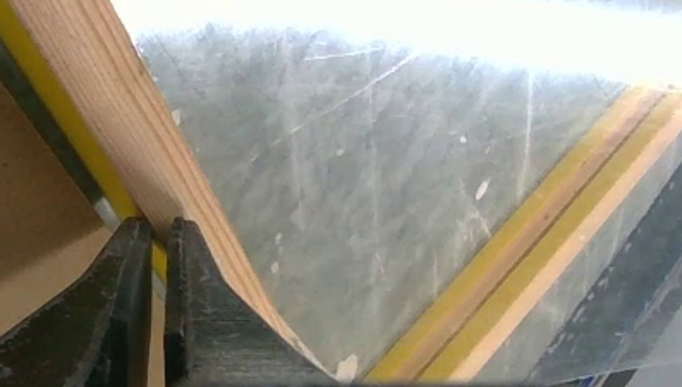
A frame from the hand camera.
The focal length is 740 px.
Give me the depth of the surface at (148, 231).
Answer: Maybe 13.2 centimetres.
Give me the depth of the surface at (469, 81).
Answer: Maybe 24.2 centimetres.
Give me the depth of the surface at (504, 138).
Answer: Maybe 27.0 centimetres.
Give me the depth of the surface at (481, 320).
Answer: Maybe 28.4 centimetres.
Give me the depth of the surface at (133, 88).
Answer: Maybe 12.5 centimetres.
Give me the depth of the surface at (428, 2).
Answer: Maybe 21.1 centimetres.
